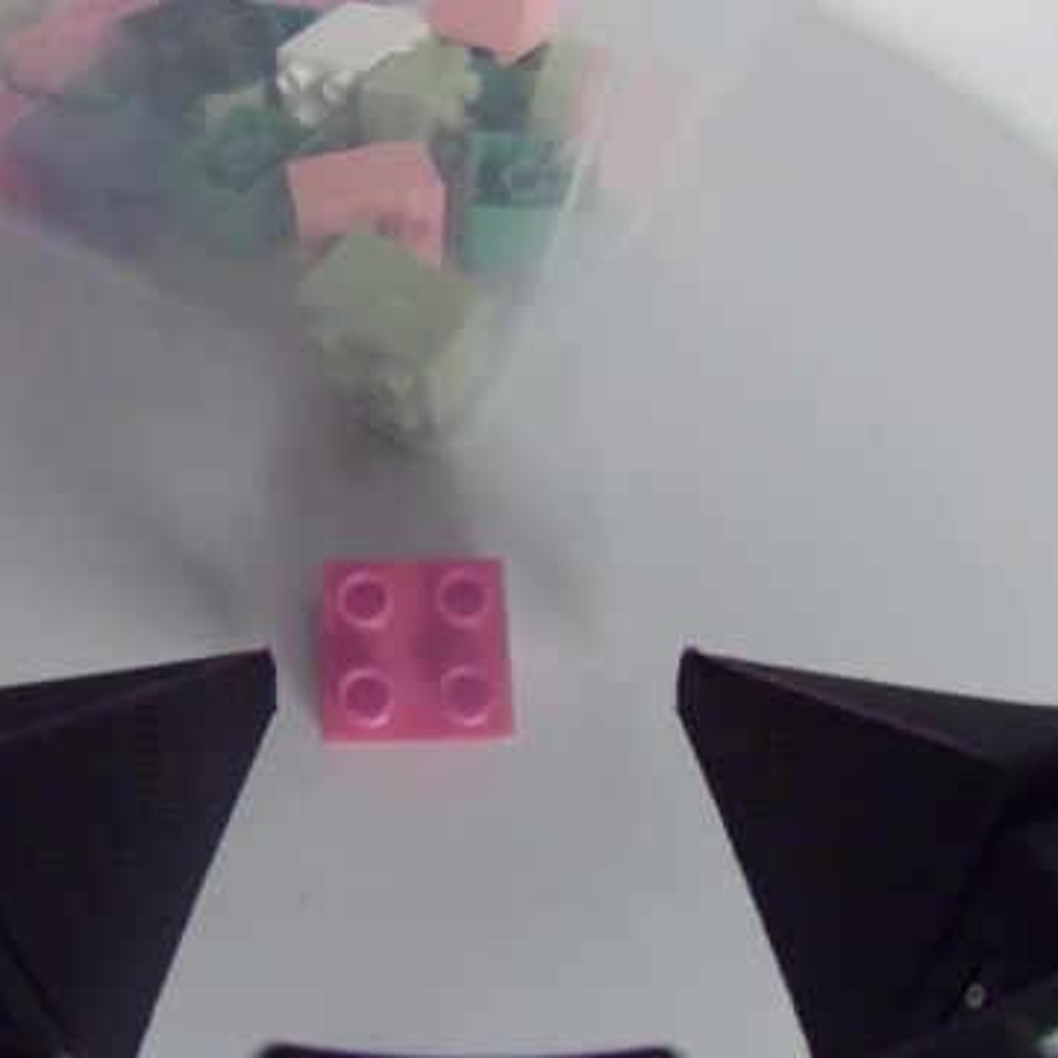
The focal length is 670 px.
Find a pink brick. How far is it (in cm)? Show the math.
Location: (418, 648)
Endpoints: (318, 650), (506, 650)
Size in the image = 506 − 318 = 188 px
True size ≈ 3.1 cm
Depth = focal length × true size / size in the image = 670 × 3.1 / 188 = 11.0 cm
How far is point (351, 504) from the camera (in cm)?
13.7
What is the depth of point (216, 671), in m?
0.079
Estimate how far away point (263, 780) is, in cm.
11.4
